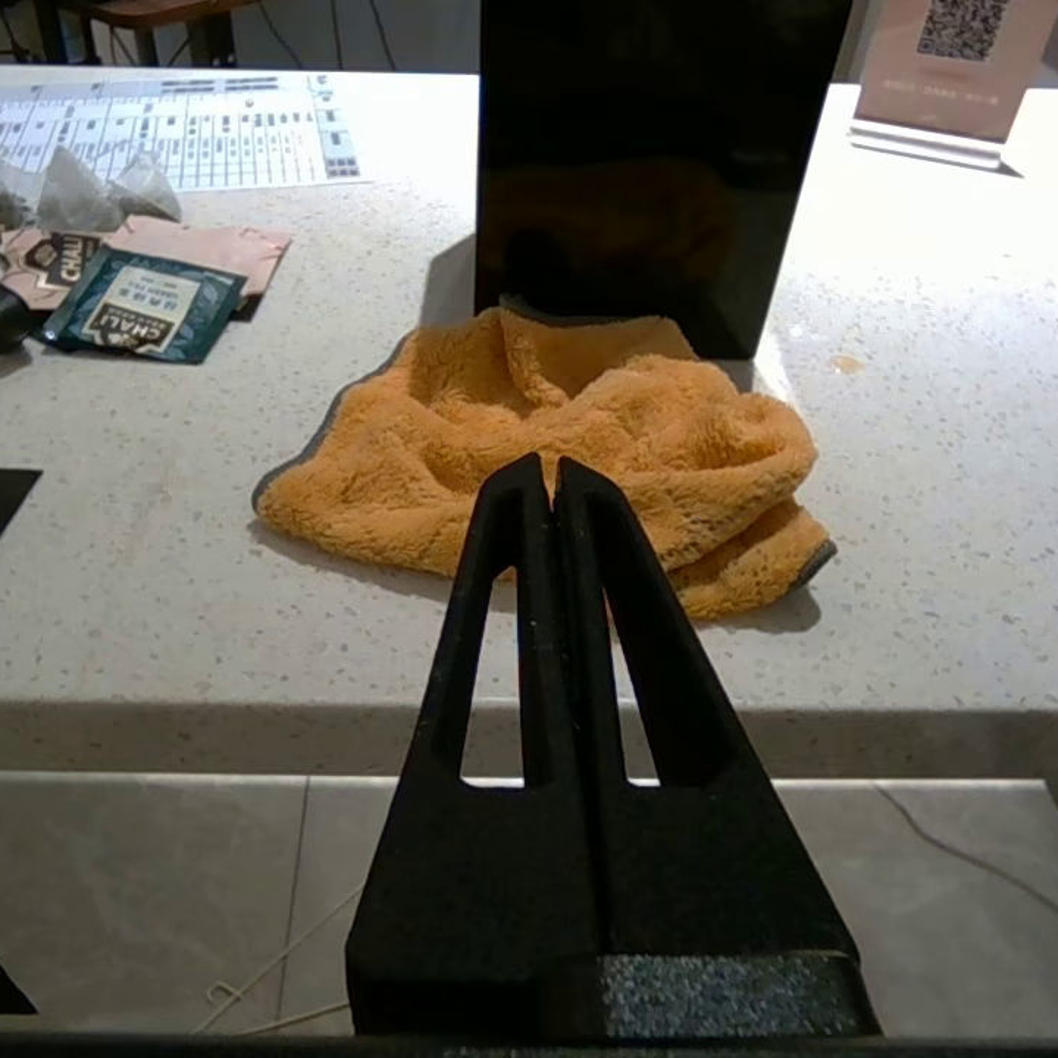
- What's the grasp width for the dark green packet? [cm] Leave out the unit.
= 7.4
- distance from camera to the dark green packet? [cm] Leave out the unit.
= 45.4
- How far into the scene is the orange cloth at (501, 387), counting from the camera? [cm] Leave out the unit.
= 40.5
